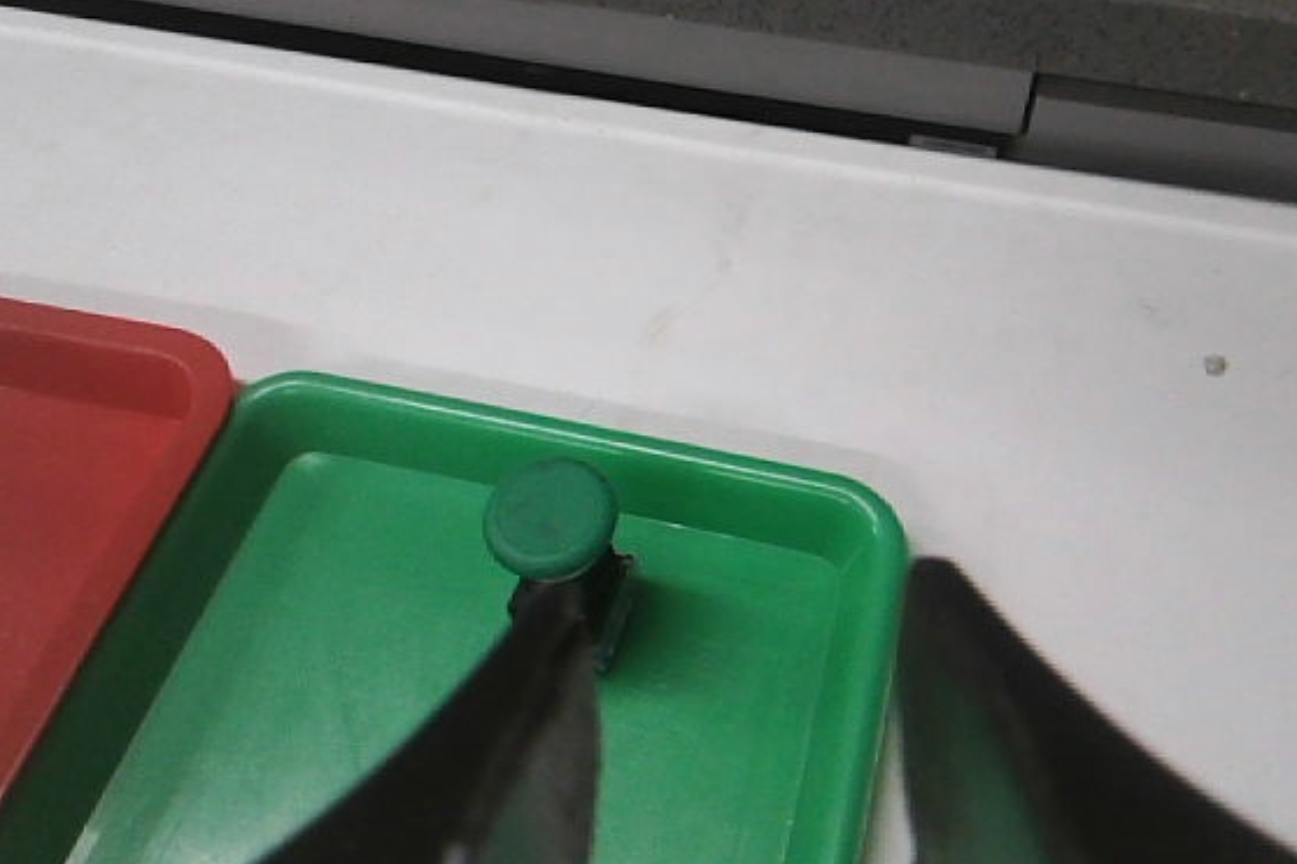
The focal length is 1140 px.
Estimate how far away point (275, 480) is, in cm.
42.4
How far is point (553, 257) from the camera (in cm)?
48.9
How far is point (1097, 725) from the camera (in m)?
0.083
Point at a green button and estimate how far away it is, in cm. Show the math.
Location: (550, 515)
Edge pixels: (485, 520), (615, 520)
Size in the image = 615 - 485 = 130 px
Physical size: about 3.7 cm
Distance = focal length * physical size / size in the image = 1140 * 3.7 / 130 = 32.4 cm
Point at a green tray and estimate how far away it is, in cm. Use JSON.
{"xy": [317, 592], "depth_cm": 39.9}
